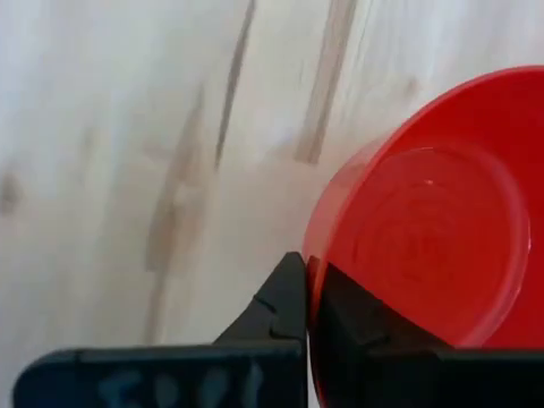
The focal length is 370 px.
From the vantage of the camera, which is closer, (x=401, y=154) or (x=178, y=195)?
(x=401, y=154)

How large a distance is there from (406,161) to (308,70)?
62mm

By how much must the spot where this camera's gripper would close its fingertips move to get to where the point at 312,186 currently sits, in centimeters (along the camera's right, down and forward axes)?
(0.7, -2.8, 5.8)

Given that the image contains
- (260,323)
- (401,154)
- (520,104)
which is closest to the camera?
(260,323)

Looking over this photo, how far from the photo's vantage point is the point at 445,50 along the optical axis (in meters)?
0.167

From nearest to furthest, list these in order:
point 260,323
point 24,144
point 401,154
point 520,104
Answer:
point 260,323 → point 520,104 → point 401,154 → point 24,144

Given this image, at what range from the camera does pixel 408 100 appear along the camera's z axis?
16.8 cm

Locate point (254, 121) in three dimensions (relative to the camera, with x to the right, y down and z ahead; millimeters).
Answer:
(-8, -36, 161)

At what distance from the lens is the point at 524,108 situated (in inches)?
4.32

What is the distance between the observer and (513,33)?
170mm

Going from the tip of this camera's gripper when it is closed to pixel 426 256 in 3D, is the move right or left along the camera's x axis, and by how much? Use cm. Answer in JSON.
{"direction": "right", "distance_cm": 4.8}

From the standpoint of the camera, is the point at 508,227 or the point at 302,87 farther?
the point at 302,87

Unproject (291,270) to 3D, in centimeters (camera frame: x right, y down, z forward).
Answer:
(0.5, 1.7, 9.2)

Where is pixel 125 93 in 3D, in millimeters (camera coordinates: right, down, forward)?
(-61, -46, 154)

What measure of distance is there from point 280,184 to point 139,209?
0.204 ft

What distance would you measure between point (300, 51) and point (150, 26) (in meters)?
0.064

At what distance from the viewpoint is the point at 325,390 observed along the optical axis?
82 mm

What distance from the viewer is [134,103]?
0.155m

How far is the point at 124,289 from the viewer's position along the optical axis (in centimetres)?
16.3

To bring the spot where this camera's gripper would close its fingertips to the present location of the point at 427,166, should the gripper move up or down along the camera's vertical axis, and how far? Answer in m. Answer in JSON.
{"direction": "up", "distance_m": 0.034}

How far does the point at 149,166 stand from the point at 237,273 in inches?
2.42

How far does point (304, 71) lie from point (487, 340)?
5.30 inches

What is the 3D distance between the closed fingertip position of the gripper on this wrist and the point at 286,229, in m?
0.060

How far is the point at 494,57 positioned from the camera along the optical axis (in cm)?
17.0

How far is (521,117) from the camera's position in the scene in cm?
11.3
